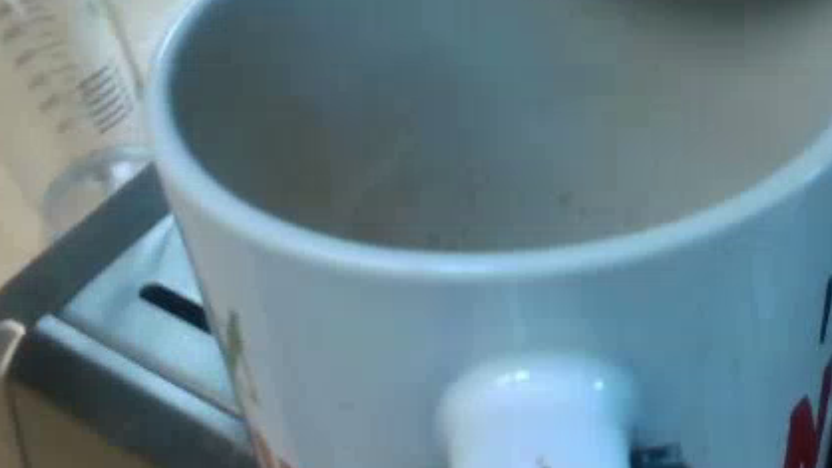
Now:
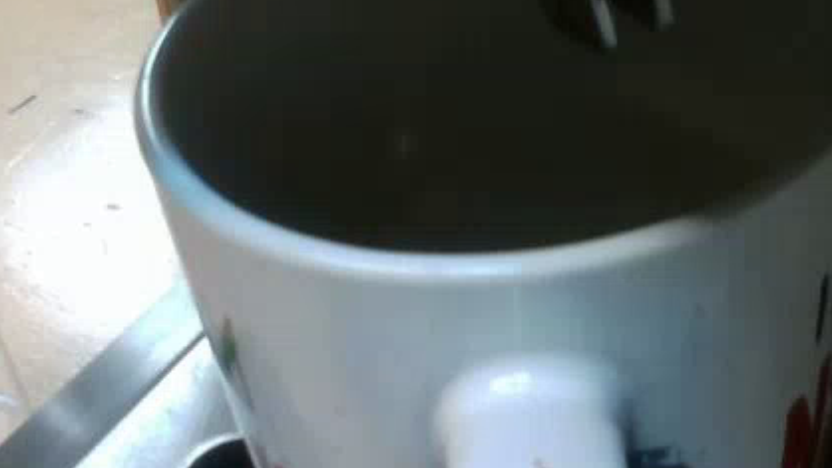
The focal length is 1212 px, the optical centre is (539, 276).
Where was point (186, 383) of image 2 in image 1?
hidden
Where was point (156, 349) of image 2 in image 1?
hidden
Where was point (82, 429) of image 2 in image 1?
hidden
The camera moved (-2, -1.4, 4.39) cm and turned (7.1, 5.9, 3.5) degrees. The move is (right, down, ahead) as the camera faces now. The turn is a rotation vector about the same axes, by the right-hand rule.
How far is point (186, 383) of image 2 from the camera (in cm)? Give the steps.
Match in image 1: hidden, so can't triangulate
Depth ≈ 23.3 cm
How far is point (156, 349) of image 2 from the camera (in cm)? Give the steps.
Match in image 1: hidden, so can't triangulate
Depth ≈ 24.3 cm
